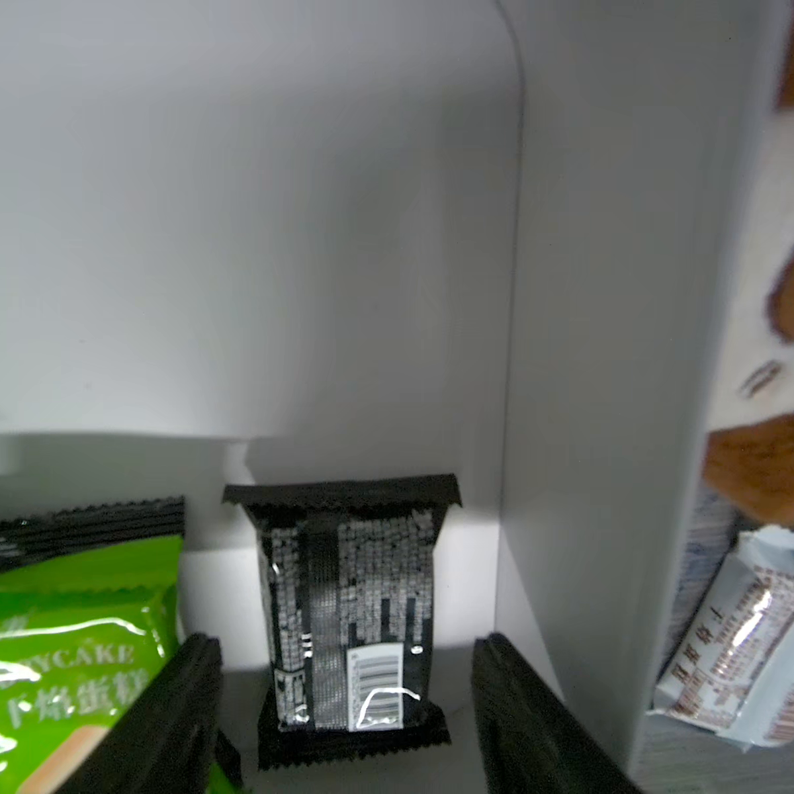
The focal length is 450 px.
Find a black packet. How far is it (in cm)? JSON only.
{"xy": [349, 536], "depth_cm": 10.0}
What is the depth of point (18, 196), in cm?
8.5
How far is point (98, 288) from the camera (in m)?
0.092
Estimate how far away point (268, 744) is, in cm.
12.3
